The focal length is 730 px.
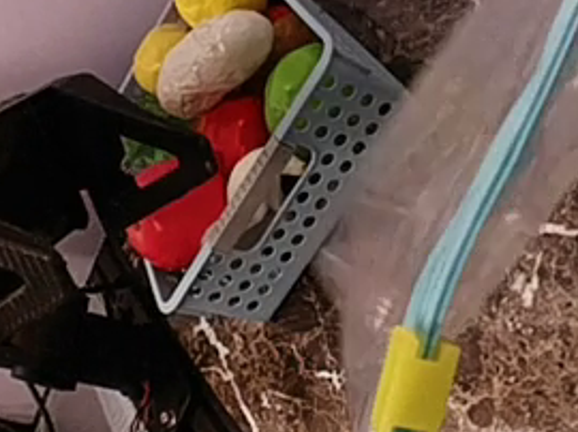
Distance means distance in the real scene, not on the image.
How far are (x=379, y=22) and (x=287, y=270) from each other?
190 mm

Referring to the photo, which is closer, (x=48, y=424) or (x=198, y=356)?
(x=198, y=356)

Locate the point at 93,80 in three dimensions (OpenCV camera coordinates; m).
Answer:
(-0.080, -0.053, 0.287)

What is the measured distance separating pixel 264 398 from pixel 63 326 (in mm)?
183

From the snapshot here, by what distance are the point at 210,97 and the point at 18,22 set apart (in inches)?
12.15

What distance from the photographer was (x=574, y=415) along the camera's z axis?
1.012 feet

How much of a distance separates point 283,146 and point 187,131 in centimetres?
16.6

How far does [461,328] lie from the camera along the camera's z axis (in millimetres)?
374

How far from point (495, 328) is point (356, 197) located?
146 mm

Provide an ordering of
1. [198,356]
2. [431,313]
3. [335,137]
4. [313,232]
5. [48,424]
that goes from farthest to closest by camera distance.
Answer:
[48,424] > [198,356] > [313,232] > [335,137] > [431,313]

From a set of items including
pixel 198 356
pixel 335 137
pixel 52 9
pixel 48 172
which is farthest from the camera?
pixel 52 9

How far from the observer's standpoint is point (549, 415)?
1.046 ft

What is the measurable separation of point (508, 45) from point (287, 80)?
0.137 m

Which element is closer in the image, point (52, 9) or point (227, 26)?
point (227, 26)

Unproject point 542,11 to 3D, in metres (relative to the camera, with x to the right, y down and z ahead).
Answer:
(0.135, -0.109, 0.365)

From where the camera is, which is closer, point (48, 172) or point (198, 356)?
point (48, 172)

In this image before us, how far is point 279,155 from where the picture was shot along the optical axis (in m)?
0.418

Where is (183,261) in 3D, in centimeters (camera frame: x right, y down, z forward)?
(-6.9, 3.1, 47.9)

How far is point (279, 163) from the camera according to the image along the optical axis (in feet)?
1.382

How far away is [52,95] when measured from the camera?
28.0 cm

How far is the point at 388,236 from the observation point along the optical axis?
1.433ft

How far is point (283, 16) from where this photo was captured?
0.496m

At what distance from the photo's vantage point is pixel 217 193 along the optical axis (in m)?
0.481
